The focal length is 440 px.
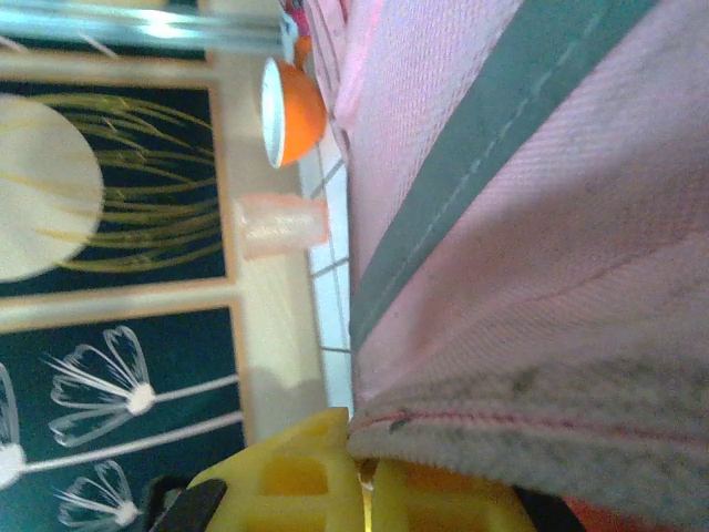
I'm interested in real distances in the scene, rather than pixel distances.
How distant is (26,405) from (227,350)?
25.7 centimetres

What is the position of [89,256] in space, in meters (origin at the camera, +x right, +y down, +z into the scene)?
(-0.371, -0.020, 0.608)

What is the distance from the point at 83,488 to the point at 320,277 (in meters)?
0.41

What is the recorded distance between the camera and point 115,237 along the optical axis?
62.2 centimetres

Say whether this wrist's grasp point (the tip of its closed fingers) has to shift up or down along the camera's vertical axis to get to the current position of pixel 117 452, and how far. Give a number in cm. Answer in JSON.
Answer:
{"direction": "down", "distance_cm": 21.0}

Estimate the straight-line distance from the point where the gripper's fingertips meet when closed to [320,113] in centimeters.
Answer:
43.9

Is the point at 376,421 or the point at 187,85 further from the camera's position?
the point at 187,85

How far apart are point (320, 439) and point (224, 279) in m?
0.61

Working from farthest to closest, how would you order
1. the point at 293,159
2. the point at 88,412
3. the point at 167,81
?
1. the point at 167,81
2. the point at 88,412
3. the point at 293,159

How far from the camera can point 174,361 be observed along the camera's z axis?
0.62 m

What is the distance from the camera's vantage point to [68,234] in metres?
0.60

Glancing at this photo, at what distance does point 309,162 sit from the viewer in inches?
22.37

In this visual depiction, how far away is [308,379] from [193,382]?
16.9 centimetres

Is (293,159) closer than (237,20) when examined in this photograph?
Yes

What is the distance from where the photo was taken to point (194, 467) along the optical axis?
61.1 centimetres

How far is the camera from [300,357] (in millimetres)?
680

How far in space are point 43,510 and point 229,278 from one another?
37.1 centimetres

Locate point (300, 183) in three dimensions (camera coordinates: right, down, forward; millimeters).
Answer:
(-75, -123, 618)

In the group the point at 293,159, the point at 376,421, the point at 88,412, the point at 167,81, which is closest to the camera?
the point at 376,421

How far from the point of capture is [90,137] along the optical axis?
0.63 m

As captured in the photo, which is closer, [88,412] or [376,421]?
[376,421]

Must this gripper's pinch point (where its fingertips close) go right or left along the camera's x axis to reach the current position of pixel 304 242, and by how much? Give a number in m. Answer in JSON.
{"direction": "left", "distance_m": 0.062}

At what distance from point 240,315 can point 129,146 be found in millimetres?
300

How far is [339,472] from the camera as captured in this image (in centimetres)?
6.6

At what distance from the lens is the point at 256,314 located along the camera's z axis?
66.8 cm

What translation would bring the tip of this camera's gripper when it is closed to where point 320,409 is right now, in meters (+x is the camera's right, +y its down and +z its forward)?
(-0.054, 0.181, 0.585)

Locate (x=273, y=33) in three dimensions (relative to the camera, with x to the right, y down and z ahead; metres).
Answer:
(-0.135, -0.394, 0.723)
